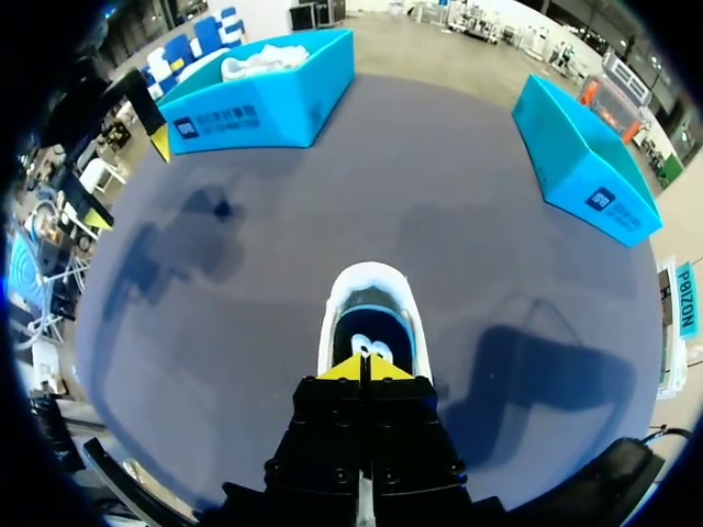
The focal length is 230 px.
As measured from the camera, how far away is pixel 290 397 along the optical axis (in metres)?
0.210

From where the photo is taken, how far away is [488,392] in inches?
8.35

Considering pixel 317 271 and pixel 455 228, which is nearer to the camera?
pixel 317 271

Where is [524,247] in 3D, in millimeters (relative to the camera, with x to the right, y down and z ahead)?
(224, -32, 273)

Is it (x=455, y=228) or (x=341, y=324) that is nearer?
(x=341, y=324)

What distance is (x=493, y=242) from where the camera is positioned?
10.78 inches

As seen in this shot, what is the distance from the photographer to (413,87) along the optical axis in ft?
1.336

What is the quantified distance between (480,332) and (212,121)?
511 millimetres

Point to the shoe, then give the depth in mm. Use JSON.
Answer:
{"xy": [370, 313], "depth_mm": 144}

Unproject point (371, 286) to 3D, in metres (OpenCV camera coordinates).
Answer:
(0.003, 0.009, 0.137)

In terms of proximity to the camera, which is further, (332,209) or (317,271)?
(332,209)

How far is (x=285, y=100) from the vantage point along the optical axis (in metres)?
0.238

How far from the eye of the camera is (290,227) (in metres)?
0.276

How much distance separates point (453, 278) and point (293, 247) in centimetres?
19.2

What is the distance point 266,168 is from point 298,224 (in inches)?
5.04

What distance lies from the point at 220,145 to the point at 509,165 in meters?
0.533

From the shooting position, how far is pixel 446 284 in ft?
0.835

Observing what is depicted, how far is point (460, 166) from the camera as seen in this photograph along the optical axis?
1.041 ft
